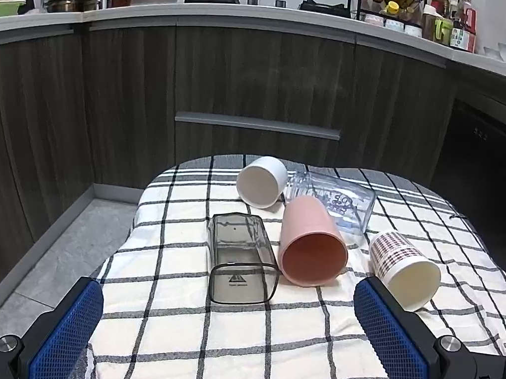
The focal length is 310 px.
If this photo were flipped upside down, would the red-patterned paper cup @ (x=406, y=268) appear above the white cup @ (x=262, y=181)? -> yes
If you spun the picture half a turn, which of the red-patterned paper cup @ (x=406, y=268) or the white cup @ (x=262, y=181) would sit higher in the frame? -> the red-patterned paper cup
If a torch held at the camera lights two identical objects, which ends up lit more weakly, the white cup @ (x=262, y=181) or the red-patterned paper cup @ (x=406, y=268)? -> the white cup
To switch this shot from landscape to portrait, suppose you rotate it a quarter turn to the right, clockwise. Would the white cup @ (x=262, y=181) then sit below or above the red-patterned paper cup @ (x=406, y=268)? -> above
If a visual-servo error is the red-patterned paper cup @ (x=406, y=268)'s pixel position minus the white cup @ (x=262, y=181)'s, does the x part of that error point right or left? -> right
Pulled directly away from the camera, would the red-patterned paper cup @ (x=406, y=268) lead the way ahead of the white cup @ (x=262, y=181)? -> no
